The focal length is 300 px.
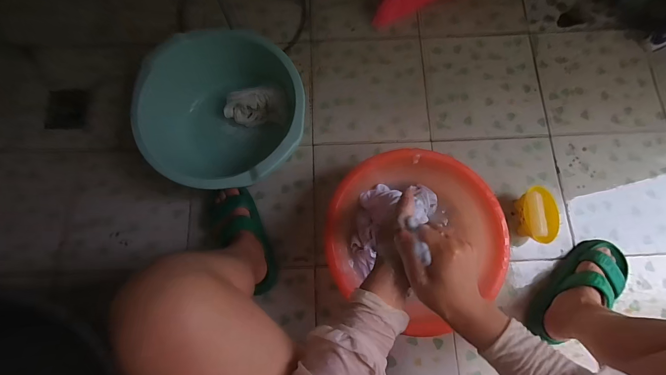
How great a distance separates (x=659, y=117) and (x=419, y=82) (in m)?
0.612

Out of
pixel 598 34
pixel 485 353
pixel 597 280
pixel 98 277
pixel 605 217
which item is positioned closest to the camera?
pixel 485 353

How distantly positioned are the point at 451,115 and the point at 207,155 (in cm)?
62.2

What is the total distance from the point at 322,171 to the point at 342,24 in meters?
0.439

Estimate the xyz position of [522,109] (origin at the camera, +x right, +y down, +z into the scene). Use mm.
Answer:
(490, -203, 789)

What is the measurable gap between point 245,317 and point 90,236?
2.362 feet

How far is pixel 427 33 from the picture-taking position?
84.1cm

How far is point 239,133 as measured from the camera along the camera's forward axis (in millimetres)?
784

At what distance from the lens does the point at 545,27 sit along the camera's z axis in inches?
33.15

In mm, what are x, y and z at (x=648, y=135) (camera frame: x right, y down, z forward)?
(791, -130, 764)

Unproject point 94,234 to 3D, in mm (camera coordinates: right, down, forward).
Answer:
(-614, 122, 785)

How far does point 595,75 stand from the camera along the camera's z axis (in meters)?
0.805

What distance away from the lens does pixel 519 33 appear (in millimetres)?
839

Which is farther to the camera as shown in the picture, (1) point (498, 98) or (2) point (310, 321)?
(1) point (498, 98)

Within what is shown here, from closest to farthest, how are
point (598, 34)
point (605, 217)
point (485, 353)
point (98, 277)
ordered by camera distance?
point (485, 353) → point (605, 217) → point (598, 34) → point (98, 277)

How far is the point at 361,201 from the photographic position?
690 mm

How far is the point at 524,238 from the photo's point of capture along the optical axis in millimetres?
722

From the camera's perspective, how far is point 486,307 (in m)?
0.324

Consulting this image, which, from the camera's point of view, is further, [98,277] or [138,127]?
[98,277]

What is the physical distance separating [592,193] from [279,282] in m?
0.771

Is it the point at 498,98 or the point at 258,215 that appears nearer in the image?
the point at 258,215

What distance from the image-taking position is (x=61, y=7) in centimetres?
90.1

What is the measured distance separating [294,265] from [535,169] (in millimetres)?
634
